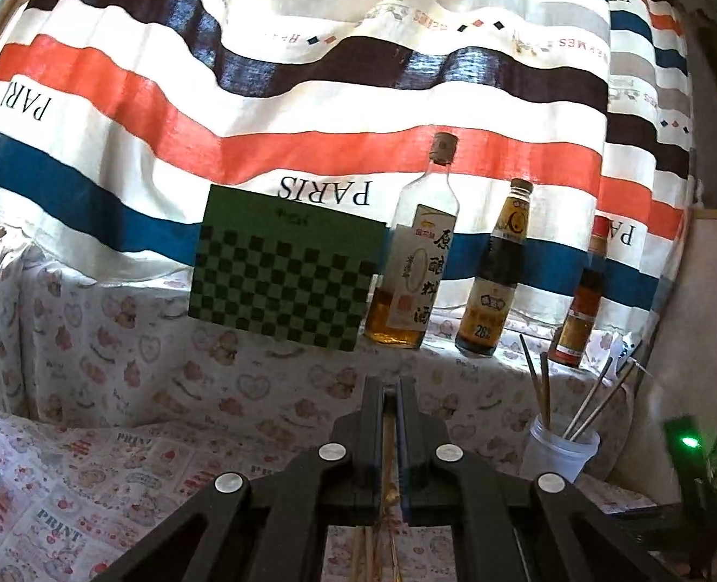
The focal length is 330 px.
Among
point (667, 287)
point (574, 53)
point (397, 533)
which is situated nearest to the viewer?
point (397, 533)

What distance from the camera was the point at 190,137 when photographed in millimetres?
337

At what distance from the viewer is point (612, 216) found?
0.427 metres

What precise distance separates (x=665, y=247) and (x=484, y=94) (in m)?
0.421

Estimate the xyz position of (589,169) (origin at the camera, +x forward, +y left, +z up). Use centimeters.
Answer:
(34.3, -30.3, 16.6)

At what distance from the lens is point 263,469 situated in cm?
31.0

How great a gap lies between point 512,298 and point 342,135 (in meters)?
0.307

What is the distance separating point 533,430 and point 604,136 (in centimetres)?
41.8

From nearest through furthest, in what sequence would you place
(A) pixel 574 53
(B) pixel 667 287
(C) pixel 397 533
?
(C) pixel 397 533 → (A) pixel 574 53 → (B) pixel 667 287

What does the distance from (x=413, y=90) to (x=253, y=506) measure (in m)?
0.459

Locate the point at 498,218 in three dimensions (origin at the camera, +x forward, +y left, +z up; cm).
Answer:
(41.3, -18.6, 9.9)

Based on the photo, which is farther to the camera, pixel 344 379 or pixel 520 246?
pixel 520 246

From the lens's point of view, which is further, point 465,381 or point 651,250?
point 651,250

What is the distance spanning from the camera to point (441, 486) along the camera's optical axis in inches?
2.73

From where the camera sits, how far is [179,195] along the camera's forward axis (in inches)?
13.44

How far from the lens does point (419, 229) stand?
35.0 cm

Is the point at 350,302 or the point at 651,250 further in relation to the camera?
the point at 651,250

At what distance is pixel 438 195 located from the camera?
357mm

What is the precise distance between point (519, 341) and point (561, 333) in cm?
7.5

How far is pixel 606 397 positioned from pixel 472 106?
0.428 meters

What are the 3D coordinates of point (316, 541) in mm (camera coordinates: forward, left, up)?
(52, 9, -49)

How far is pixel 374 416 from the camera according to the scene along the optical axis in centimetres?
9.5

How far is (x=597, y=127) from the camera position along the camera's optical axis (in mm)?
330
